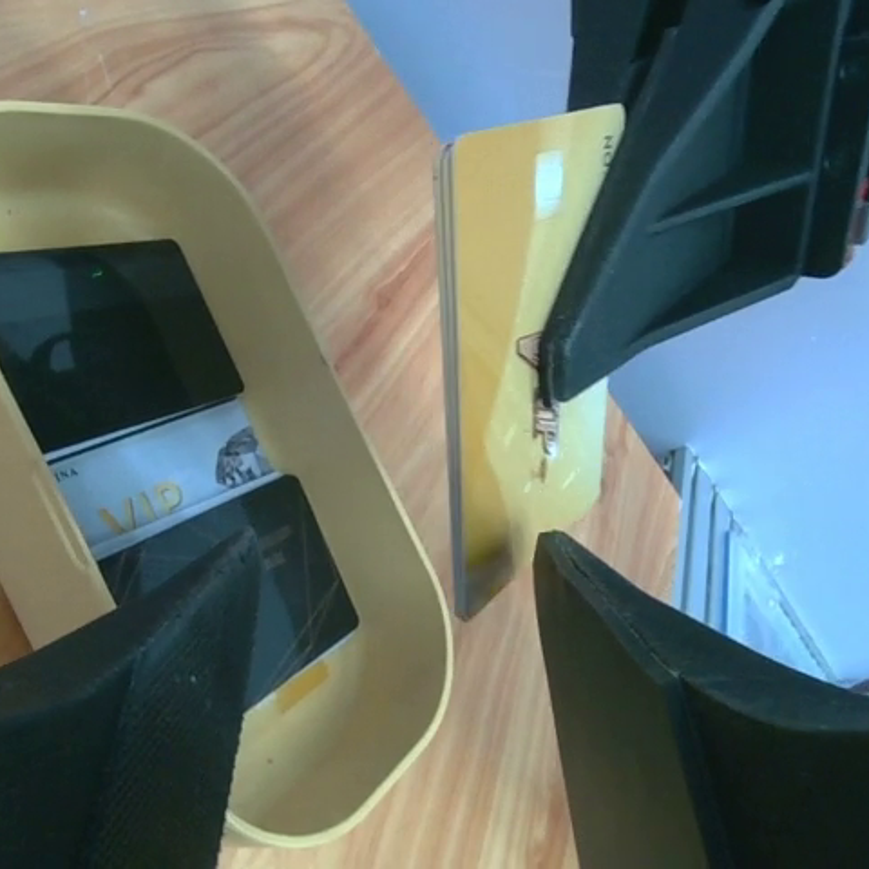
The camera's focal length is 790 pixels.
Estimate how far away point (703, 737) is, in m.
0.062
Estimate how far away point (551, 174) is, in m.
0.129
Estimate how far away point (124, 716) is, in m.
0.071
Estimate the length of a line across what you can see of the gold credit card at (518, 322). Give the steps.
Physical span ≈ 8.2 cm
Opposite edges: (503, 587), (531, 121)
Apparent span = √((531 − 503)² + (587 − 121)²) = 467 px
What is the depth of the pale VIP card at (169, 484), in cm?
21.9
